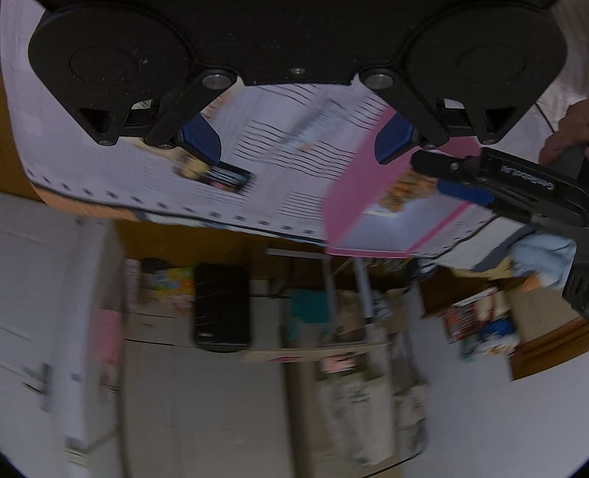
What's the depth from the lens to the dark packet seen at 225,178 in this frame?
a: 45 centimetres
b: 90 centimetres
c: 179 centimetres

a: 45 centimetres

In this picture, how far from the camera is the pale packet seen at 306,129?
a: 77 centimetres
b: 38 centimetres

b: 38 centimetres

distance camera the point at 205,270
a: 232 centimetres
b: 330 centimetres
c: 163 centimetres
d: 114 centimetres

c: 163 centimetres

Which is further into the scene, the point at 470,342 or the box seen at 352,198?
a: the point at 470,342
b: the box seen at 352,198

a: the point at 470,342

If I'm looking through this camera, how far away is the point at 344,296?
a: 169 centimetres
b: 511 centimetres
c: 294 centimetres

a: 169 centimetres

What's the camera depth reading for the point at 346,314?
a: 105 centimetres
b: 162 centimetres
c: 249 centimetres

b: 162 centimetres

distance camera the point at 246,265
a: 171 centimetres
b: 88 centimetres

a: 171 centimetres

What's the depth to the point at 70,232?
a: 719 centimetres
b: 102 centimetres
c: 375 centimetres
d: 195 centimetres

b: 102 centimetres

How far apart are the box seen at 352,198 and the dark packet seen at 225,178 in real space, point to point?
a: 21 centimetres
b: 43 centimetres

a: 21 centimetres

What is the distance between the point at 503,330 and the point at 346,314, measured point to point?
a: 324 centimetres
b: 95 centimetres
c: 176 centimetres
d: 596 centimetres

b: 95 centimetres

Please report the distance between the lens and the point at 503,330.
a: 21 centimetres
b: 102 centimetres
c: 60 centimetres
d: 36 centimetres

b: 102 centimetres

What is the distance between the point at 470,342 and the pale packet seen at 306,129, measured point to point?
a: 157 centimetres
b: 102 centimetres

a: 157 centimetres

